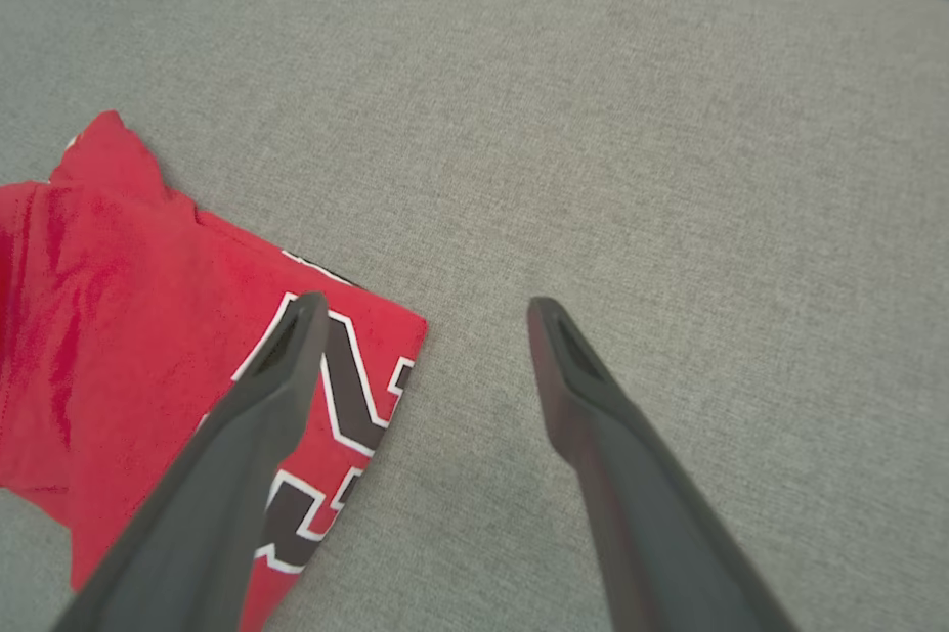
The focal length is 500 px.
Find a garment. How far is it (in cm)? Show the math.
Position in the image: (128, 298)
Opposite edges: (51, 515), (243, 231)
Size in the image = √((243 − 51)² + (515 − 231)²) = 343 px
Actual size ≈ 15.2 cm
Depth = focal length × actual size ÷ size in the image = 500 × 15.2 ÷ 343 = 22.2 cm
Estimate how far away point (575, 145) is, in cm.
23.8
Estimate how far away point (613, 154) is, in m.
0.233
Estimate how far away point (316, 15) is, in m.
0.299
